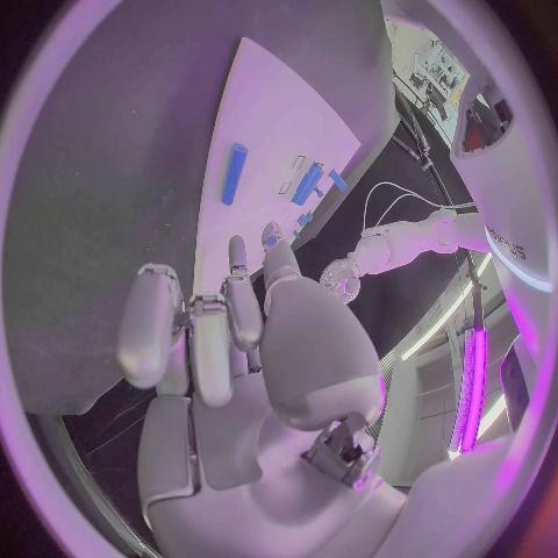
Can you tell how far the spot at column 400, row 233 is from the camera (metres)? Roughly 0.359 metres from the viewpoint.
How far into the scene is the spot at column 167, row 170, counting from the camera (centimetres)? Around 9.0 centimetres.
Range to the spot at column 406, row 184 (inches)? Estimated at 21.4 inches.
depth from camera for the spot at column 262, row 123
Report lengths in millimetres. Somewhere near 117 millimetres.
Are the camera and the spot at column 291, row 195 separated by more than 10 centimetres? yes
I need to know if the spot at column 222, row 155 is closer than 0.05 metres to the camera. no
